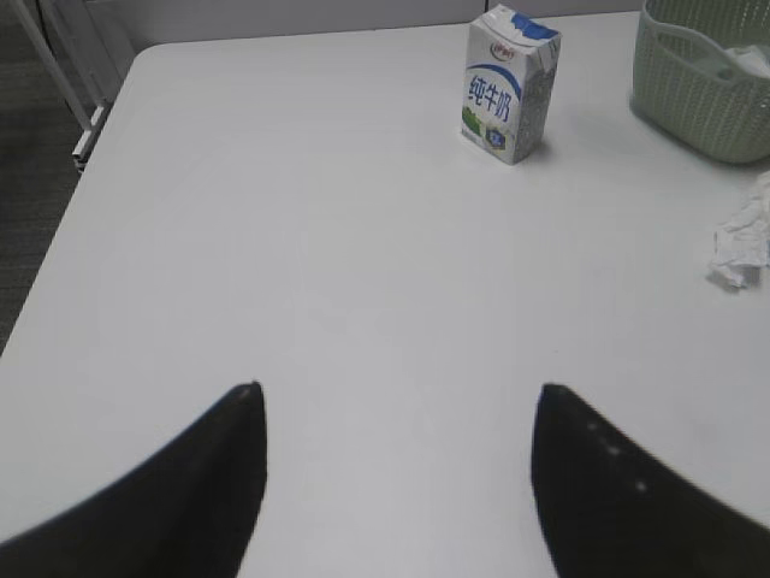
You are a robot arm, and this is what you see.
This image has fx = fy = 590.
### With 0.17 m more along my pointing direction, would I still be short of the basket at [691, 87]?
Yes

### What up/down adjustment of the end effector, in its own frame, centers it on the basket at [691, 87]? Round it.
Up 4 cm

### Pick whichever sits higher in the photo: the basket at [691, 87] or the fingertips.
The basket at [691, 87]

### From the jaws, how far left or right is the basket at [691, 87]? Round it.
Right 23 cm

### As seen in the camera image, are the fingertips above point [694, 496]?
Yes

